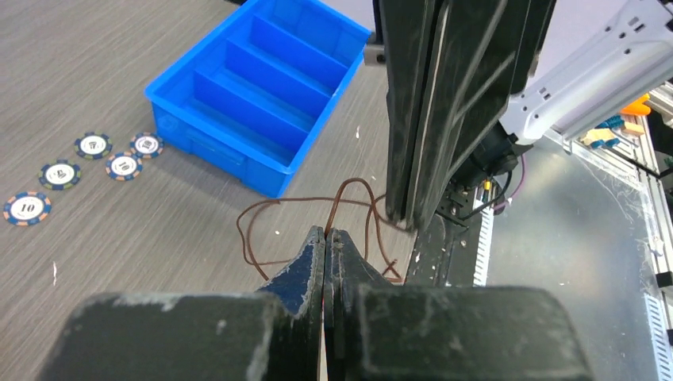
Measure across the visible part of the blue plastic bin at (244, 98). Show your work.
Physical span ≈ 20.0 cm
Opposite edges: (197, 44), (326, 121)
Apparent span = √((326 − 197)² + (121 − 44)²) = 150 px
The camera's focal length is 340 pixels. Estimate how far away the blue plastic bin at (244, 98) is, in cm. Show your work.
Distance = focal length × physical span ÷ apparent span = 340 × 20.0 ÷ 150 = 45.3 cm
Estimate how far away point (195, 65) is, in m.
0.463
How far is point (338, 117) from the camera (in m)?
0.594
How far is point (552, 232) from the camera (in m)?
0.637
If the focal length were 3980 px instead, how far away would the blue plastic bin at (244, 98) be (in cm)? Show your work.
Distance = focal length × physical span ÷ apparent span = 3980 × 20.0 ÷ 150 = 530.7 cm
